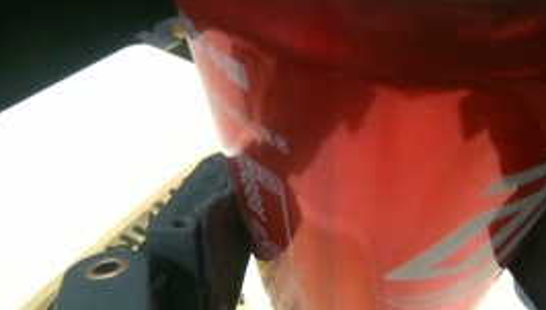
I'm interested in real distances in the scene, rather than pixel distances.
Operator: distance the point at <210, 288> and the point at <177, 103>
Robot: about 443 mm
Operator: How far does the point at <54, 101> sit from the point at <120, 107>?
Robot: about 75 mm
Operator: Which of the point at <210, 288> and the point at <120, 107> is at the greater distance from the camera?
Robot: the point at <120, 107>
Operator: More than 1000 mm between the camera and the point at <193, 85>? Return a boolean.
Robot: false
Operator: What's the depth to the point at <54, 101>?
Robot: about 518 mm
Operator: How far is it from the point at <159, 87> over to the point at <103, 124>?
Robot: about 76 mm
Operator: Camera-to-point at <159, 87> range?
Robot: about 527 mm
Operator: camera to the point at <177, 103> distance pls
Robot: about 505 mm
